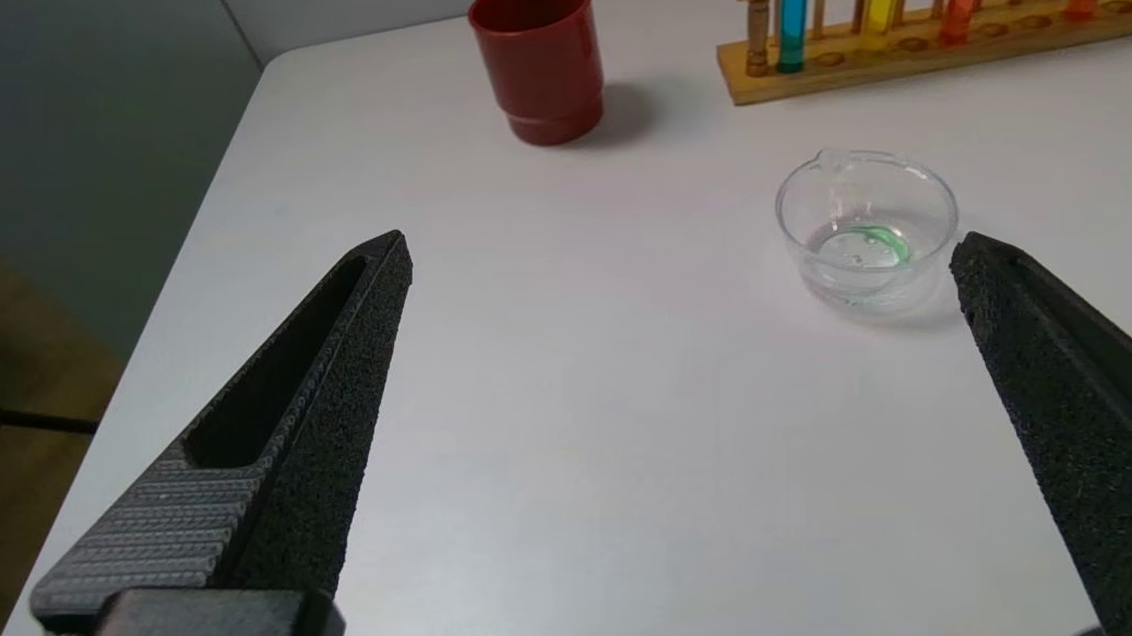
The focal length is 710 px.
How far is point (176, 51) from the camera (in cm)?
65.7
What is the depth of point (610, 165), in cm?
47.2
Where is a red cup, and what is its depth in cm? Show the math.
Position in the image: (546, 47)
Endpoints: (490, 77), (596, 40)
Span in the image = sqrt((596 - 490)^2 + (77 - 40)^2) = 112 px
Real span ≈ 7.3 cm
Depth = focal length * real span / span in the image = 710 * 7.3 / 112 = 46.3 cm
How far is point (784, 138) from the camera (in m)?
0.465
